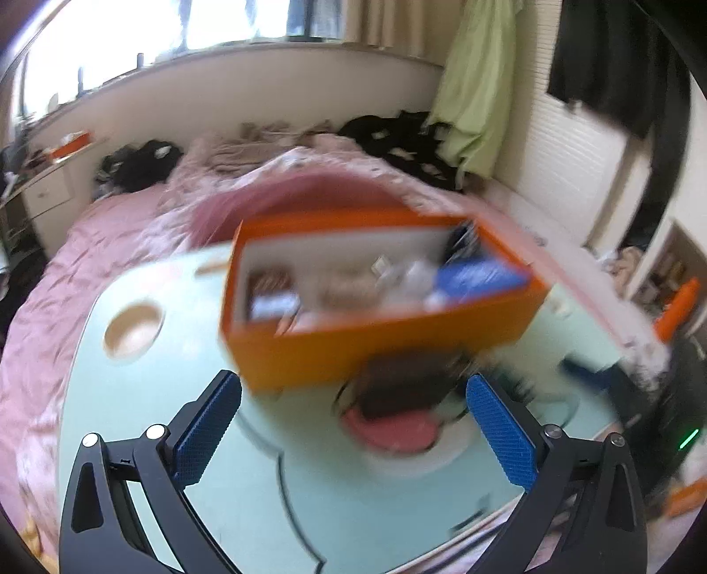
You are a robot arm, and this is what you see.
more distant of the point at (347, 475) / the point at (404, 264) ... The point at (404, 264).
lens-to-point at (375, 86) distance ... 101.4 centimetres.
the point at (398, 479) distance to camera ... 13.6 centimetres.
measured depth of the point at (242, 477) ... 12.8 centimetres.
camera range to the point at (425, 339) ... 16.2 centimetres.
the point at (182, 107) depth estimate ... 83.4 centimetres.
distance between the point at (404, 264) and the point at (398, 479) ... 18.1 centimetres.
